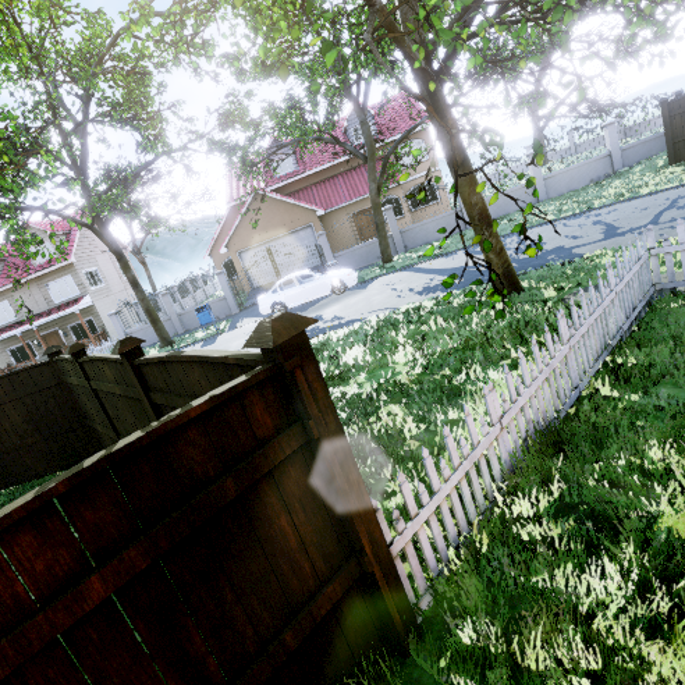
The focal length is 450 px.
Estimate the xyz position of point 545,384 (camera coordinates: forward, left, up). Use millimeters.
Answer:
(4911, -2129, -456)

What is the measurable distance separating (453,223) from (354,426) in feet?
64.1

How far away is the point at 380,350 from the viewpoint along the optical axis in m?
9.54

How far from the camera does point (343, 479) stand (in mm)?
2758

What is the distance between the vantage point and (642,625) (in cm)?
283

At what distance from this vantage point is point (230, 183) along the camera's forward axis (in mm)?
34333

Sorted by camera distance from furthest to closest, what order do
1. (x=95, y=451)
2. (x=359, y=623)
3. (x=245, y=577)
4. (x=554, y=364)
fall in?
(x=95, y=451) > (x=554, y=364) > (x=359, y=623) > (x=245, y=577)

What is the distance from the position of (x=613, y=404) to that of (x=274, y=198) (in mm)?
25156

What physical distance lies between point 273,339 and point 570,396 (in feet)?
13.9

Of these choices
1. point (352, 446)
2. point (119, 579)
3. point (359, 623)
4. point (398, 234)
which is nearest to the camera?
point (119, 579)

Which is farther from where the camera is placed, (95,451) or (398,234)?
(398,234)

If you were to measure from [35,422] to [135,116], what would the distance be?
15.7m

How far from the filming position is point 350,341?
1104 cm

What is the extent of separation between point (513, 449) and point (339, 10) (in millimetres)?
19782

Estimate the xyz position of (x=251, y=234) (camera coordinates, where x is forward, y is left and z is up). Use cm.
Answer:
(2766, 579, 674)

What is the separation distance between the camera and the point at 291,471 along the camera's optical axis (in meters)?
2.61

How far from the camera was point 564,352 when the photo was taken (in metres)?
5.24

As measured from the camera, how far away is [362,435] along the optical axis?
6135 mm

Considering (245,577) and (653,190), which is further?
(653,190)

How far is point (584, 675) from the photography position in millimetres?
2666

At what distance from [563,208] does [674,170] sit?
4.15m

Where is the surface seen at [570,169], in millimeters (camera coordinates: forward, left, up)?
(23229, -11167, 8564)

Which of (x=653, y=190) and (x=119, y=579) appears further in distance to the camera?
(x=653, y=190)
